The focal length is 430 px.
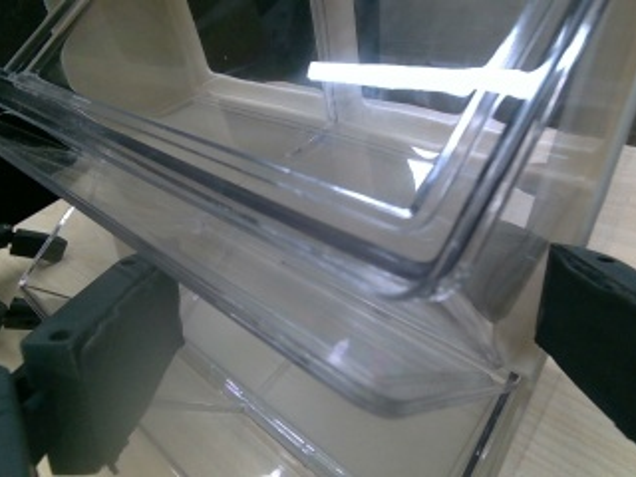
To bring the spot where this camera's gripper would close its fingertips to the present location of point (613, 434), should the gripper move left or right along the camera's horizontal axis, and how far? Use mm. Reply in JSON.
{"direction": "right", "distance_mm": 140}

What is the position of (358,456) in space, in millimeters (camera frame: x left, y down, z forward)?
(-22, 116, 229)

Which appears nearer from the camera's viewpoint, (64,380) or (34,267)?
(64,380)

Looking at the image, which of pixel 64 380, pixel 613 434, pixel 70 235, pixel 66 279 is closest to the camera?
pixel 64 380

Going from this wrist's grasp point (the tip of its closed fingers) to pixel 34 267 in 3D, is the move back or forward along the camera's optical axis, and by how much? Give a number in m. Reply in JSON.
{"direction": "forward", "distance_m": 0.282}

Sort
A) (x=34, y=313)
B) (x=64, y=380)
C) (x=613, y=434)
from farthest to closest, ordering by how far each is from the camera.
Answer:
1. (x=34, y=313)
2. (x=613, y=434)
3. (x=64, y=380)

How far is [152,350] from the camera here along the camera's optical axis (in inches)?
3.23

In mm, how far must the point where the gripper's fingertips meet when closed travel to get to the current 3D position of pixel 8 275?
417

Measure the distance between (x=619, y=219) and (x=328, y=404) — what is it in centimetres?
25.8

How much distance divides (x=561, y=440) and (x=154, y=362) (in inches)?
8.69

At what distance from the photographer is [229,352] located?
29.3 centimetres

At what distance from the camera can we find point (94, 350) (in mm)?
65

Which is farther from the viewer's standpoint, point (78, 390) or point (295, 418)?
point (295, 418)

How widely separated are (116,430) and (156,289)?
0.081 ft

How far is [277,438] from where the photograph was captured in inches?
9.63

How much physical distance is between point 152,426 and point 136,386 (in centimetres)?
21.7

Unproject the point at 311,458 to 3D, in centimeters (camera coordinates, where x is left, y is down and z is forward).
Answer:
(0.4, 11.9, 23.3)

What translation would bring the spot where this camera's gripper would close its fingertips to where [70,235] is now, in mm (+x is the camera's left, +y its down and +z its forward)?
(258, -9, 322)

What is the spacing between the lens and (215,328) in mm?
309

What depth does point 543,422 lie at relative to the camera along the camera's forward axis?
0.23 metres

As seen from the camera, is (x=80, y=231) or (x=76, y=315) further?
(x=80, y=231)

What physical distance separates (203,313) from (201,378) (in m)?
0.06

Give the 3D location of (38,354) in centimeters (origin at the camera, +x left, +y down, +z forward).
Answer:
(4.0, 1.6, 6.1)

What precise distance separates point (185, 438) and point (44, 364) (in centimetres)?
22.0

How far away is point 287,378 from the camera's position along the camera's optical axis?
0.887ft

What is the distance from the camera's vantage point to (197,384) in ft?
0.92

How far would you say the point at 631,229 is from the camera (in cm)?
31.4
